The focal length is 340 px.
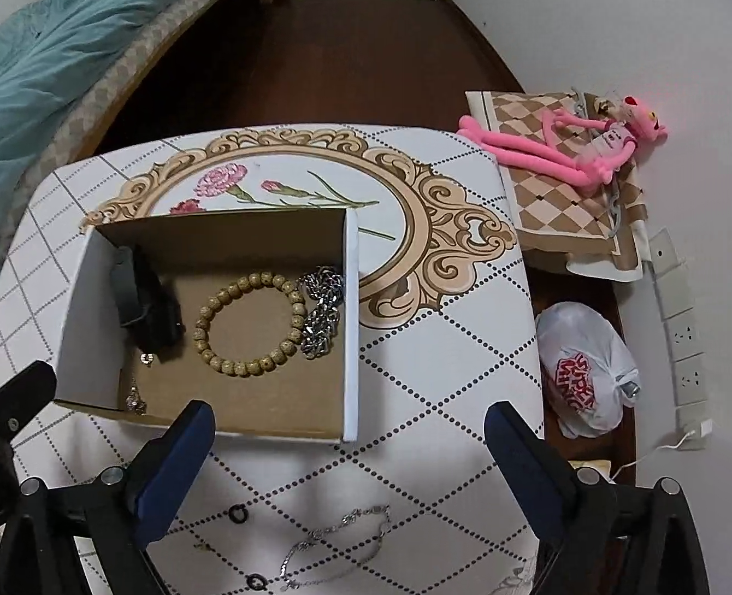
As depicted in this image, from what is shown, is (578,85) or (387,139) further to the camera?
(578,85)

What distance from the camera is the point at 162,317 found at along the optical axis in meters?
0.194

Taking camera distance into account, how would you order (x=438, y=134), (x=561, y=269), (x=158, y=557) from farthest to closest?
(x=561, y=269), (x=438, y=134), (x=158, y=557)

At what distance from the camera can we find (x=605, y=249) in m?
0.546

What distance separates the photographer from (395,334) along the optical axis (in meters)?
0.228

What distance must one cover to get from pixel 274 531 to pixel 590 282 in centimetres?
88.0

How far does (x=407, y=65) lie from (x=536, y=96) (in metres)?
0.645

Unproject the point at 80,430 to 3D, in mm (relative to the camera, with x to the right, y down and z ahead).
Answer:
(-226, 104, 180)

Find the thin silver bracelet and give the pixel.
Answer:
(335, 546)

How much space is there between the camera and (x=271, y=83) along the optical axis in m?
1.006

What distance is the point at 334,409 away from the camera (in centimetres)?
20.5

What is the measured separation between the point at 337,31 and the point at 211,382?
1642 millimetres

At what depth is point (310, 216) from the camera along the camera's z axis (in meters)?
0.183

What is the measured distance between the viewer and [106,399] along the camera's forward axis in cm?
17.8

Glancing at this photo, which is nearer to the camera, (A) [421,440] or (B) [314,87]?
(A) [421,440]

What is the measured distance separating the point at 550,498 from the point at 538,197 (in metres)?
0.646

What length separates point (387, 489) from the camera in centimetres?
18.9

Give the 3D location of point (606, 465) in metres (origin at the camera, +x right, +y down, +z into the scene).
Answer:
(0.512, 0.343, 0.506)
